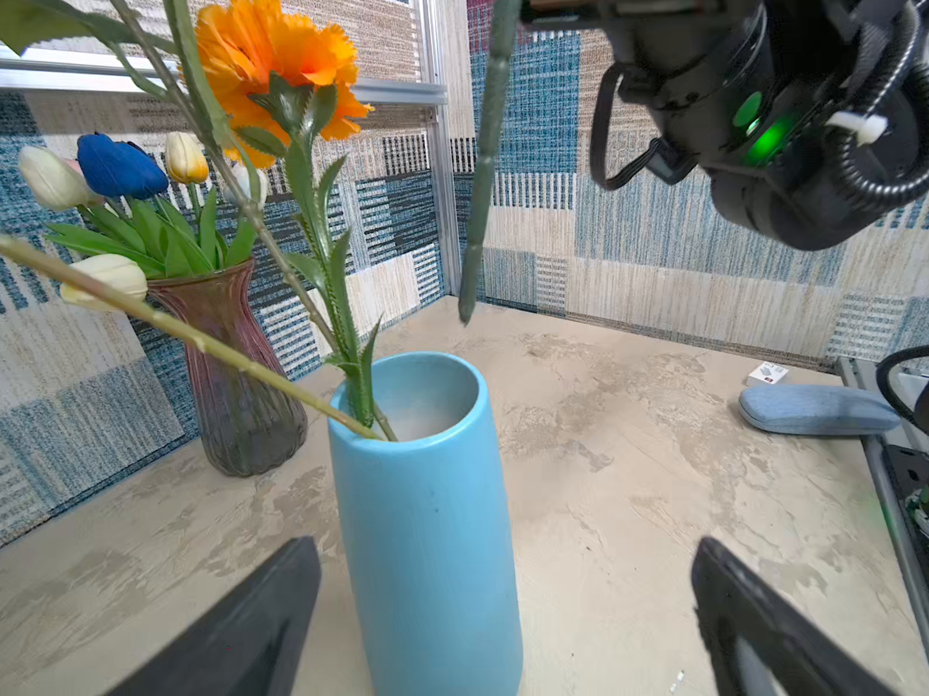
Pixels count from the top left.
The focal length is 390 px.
Operator here: in the gripper camera, should I jog up or down to aim at the deep-blue rose at (121, 171)?
Answer:
Up.
The gripper tips — how far from the leaf at (256, 137)? Measure in inches.
Answer:
~8 inches.
Which side would I find the white tulip at (117, 270) on relative to my fingers, left or right?
Answer:
Left.
How far must the jaws travel forward to reach the level of the white tulip at (117, 270)? Measure in inches.
Answer:
~8 inches.
Is my end effector aligned on the light blue vase at (419, 491) inside 1 inch?
Answer:
No.
Determine the axial distance between the fingertips and the deep-blue rose at (121, 171). Measure in inches.
Answer:
~11 inches.
Say whether the arm needs to shift left or right to align with the deep-blue rose at (121, 171).
Answer:
Left.
